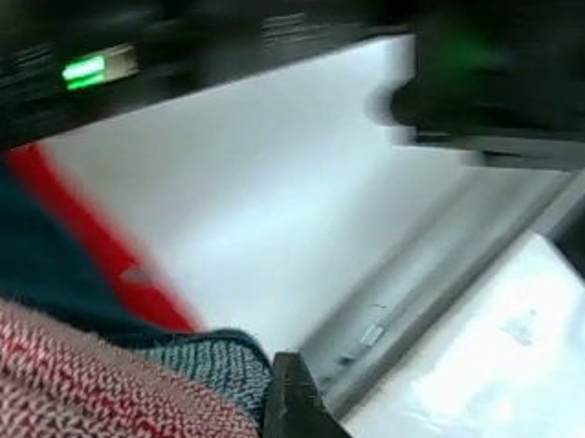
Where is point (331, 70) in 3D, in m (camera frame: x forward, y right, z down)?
(0.387, 0.020, -0.078)

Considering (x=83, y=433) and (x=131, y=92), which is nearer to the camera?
(x=83, y=433)

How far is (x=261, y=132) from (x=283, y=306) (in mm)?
90

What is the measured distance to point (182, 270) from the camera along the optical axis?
1.169 ft

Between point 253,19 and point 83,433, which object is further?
point 253,19

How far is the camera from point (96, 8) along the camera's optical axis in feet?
0.379

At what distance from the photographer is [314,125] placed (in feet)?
1.250

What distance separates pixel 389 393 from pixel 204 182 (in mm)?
143

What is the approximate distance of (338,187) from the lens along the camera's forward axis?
1.244 ft

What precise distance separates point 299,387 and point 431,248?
0.938 feet

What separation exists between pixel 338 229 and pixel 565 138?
9.14 inches

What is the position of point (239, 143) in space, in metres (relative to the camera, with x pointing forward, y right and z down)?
(0.371, -0.028, -0.038)

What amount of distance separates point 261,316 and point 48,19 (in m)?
0.261

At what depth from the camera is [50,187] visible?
34.1cm

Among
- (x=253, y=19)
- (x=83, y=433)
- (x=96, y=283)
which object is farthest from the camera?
(x=96, y=283)

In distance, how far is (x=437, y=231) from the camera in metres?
0.392

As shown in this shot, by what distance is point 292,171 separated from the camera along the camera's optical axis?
375mm

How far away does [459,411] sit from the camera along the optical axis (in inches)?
14.55

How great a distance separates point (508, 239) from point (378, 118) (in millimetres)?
98

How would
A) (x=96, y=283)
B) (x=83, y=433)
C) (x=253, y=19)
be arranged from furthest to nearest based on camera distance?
(x=96, y=283) > (x=253, y=19) > (x=83, y=433)

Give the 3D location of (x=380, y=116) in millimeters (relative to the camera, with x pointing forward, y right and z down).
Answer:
(389, 46, -54)

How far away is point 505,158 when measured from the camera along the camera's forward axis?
0.163m

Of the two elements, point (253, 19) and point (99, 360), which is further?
point (253, 19)
